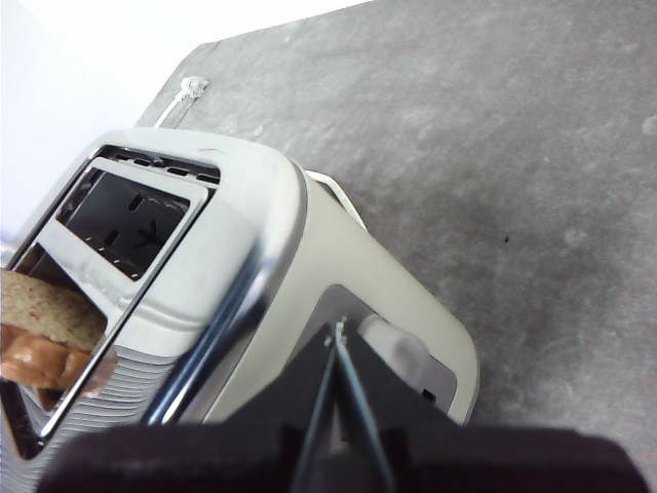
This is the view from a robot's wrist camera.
- Estimate the true distance between the button at (x=390, y=344) and the surface at (x=324, y=453). Use inches. Leave out the unit.
= 2
- In terms of distance from the camera, by what margin does the button at (x=390, y=344) exceed the surface at (x=324, y=453) (inches)? Leave out the unit.
= 2
- Figure out the depth difference between the surface at (x=17, y=148) and the closer surface at (x=383, y=304)
Use inches. Leave out the unit.
= 35
- Which of the surface at (x=240, y=22) and the surface at (x=597, y=364) is at the front, depth-wise?
= surface at (x=597, y=364)
